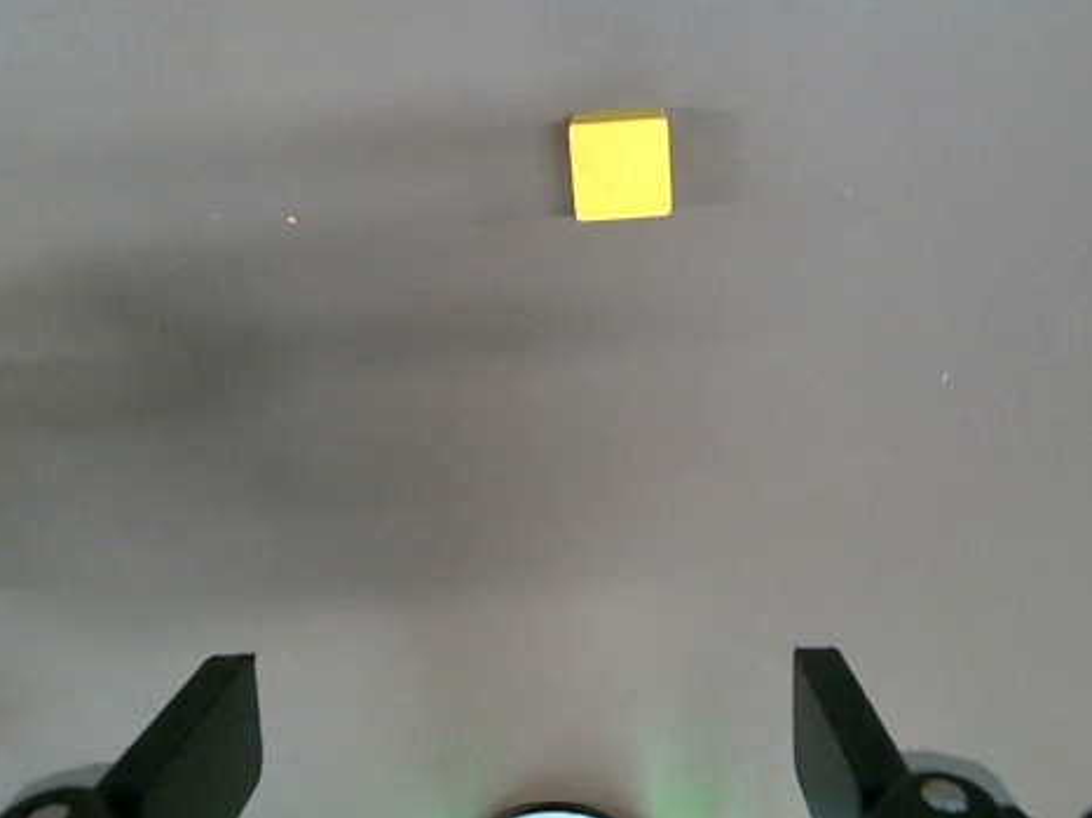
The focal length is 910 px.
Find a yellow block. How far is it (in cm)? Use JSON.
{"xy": [619, 146], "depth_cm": 45.5}
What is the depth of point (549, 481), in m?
0.573
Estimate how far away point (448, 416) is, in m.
0.559
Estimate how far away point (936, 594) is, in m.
0.590
